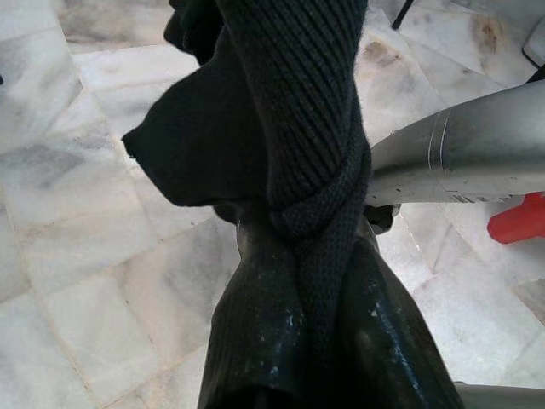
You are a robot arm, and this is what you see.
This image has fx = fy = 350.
Query: I'm trying to tell which is farther from the camera, the pale marble floor at (76, 248) or the spot at (346, 225). Use a full sentence.
Result: Of the pale marble floor at (76, 248) and the spot at (346, 225), the camera is farther from the pale marble floor at (76, 248).
Query: i need the depth for the spot at (216, 285)
Use a full sentence.
Result: The camera is separated from the spot at (216, 285) by 30.5 in.
Query: What's the range from the camera to the spot at (59, 383)? Tell me briefly.
Result: The spot at (59, 383) sits 26.7 in from the camera.
